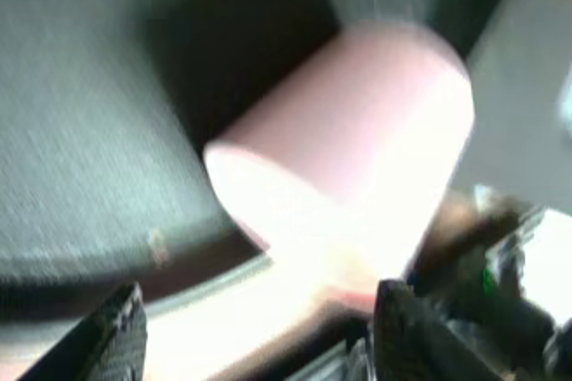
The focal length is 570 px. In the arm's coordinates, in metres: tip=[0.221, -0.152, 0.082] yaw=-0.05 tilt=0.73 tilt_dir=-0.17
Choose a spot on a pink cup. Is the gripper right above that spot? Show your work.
Pink cup: at (329, 164)
Spot straight below the gripper: (36, 103)
Gap right in the picture ~ 0.069 m
Gap up in the picture ~ -0.028 m
Picture right, in the arm's axes = (cos(yaw), sin(yaw)) = (cos(-0.05), sin(-0.05)) = (0.999, -0.050)
Picture up, in the arm's axes = (-sin(yaw), cos(yaw)) = (0.050, 0.999)
Move = gap right * picture right + gap up * picture up = 0.069 * (0.999, -0.050) + (-0.028) * (0.050, 0.999) = (0.068, -0.031) m
Target = tip + move = (0.221, -0.152) + (0.068, -0.031) = (0.289, -0.183) m
Distance to move = sqrt(0.068**2 + (-0.031)**2) = 0.075 m
Lined up (within 0.02 m)? 0.075 >= 0.02, so no
